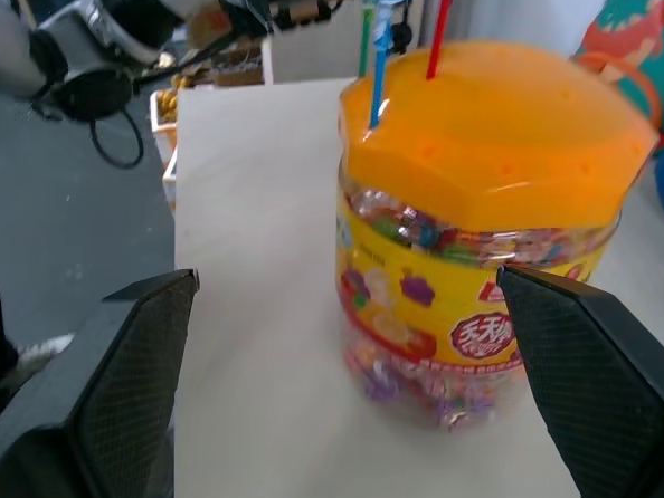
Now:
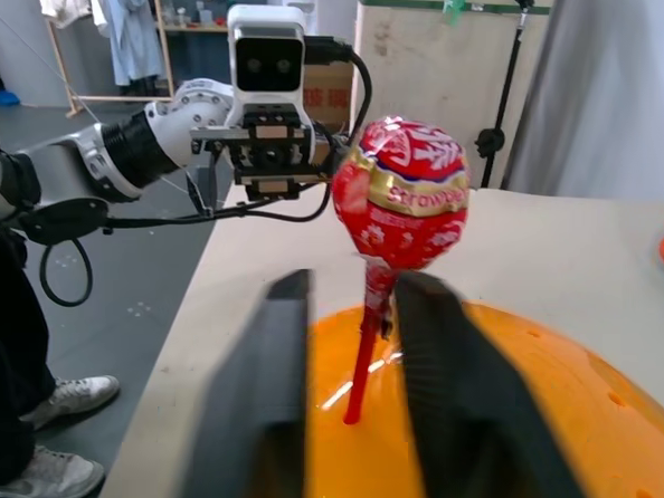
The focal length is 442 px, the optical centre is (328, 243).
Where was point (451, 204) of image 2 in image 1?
out of view
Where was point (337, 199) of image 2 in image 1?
moved
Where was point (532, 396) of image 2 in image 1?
on the gripper
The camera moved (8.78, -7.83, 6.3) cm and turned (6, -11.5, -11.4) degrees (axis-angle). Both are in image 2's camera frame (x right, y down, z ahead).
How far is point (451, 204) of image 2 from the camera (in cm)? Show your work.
Match in image 1: out of view, so can't triangulate
Depth by eye ≈ 8.5 cm
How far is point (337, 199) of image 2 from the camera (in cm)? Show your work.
Match in image 1: it moved, so can't triangulate
Depth by eye ≈ 9.2 cm
